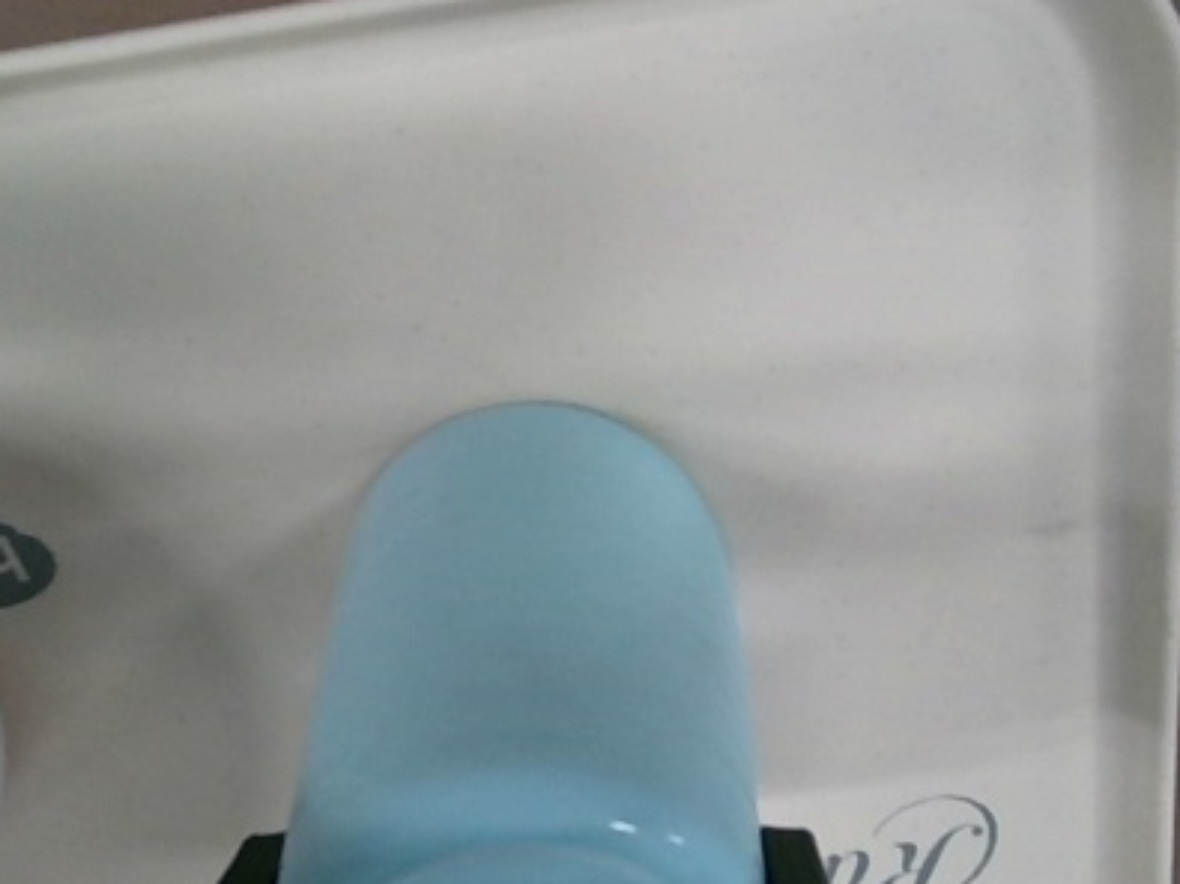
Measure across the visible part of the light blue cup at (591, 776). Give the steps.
Physical size: about 5.4 cm
Edges: (303, 776), (754, 776)
Size in the image = 754 - 303 = 451 px
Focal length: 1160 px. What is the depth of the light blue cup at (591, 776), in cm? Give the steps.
Depth = focal length * physical size / size in the image = 1160 * 5.4 / 451 = 13.9 cm
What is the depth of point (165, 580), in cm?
19.6
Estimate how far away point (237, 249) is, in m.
0.177
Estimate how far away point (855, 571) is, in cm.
20.2
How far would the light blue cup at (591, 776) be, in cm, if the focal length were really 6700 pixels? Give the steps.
Depth = focal length * physical size / size in the image = 6700 * 5.4 / 451 = 80.2 cm
